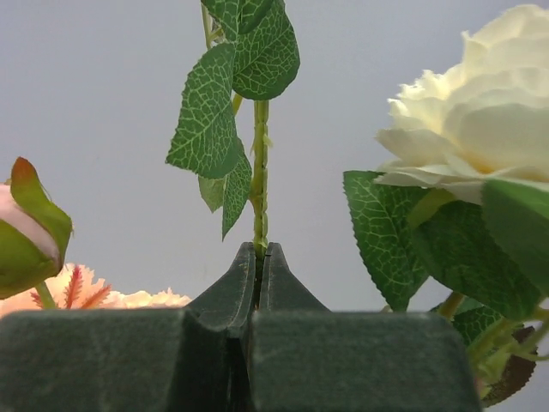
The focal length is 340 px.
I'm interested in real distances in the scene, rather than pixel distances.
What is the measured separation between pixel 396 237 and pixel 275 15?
0.079 meters

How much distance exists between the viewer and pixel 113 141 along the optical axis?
47.6 cm

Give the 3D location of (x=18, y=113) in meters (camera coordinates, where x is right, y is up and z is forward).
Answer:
(-0.366, 0.133, 0.471)

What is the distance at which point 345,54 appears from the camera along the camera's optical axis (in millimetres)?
458

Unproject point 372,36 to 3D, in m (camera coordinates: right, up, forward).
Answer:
(0.131, 0.233, 0.455)

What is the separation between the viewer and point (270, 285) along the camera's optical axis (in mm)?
95

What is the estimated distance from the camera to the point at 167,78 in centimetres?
46.7

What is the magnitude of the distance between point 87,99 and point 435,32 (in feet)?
1.606

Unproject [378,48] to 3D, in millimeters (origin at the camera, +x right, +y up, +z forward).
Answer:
(139, 218, 457)

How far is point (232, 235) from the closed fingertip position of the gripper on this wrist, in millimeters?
350

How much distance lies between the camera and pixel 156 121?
0.473 m

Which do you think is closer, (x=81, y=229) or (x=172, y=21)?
(x=172, y=21)

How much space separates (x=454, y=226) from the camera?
8.8 cm

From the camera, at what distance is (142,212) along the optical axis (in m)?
0.490

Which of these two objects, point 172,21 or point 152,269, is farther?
point 152,269

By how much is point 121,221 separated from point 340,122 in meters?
0.349

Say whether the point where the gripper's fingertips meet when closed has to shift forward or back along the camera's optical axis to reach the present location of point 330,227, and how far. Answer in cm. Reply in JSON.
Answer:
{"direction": "forward", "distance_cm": 34.0}

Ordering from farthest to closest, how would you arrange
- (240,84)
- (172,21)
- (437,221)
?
(172,21) → (240,84) → (437,221)

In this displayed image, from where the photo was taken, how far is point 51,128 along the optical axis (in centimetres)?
47.4

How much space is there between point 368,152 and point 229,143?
0.401 metres

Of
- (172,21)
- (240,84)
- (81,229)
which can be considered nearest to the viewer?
(240,84)

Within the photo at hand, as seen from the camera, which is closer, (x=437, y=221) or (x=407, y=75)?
(x=437, y=221)

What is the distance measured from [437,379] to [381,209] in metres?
0.072

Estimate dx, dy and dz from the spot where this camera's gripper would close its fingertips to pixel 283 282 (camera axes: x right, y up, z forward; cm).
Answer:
(0.8, -0.2, -5.1)

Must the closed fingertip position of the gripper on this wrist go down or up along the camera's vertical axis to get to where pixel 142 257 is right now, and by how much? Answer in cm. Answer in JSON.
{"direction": "down", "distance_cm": 5.4}

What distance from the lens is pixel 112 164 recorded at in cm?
48.1

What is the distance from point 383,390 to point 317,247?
46.9 cm
